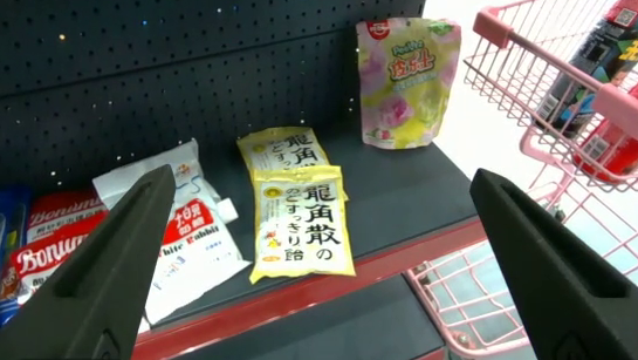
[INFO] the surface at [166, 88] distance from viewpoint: 0.563 meters
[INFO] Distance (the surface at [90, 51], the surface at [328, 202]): 0.375 meters
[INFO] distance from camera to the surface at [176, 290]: 0.453 meters
